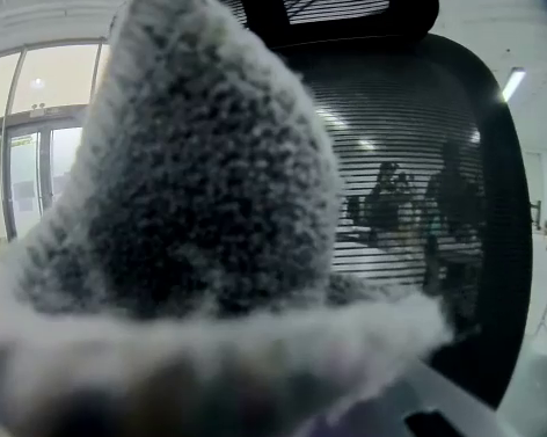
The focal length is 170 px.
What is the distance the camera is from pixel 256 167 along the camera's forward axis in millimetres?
63

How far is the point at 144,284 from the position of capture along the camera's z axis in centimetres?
5.7

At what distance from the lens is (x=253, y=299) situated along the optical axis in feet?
0.231

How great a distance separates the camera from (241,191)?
0.211ft

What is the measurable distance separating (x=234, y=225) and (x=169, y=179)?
0.100ft

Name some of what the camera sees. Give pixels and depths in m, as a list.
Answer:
- cloth (204, 211): 0.063 m

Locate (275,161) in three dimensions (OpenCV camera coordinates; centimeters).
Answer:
(0.1, -2.1, 6.5)

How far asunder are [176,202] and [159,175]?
1.2 centimetres

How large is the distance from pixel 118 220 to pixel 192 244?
33 mm

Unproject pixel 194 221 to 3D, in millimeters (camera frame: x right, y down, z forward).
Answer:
(-30, 1, 63)

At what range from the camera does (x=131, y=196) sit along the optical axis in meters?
0.053

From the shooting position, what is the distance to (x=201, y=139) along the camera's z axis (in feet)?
0.188

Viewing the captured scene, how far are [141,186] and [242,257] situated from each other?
0.049m

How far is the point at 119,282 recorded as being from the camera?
5.3cm

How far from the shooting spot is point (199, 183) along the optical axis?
0.196 ft
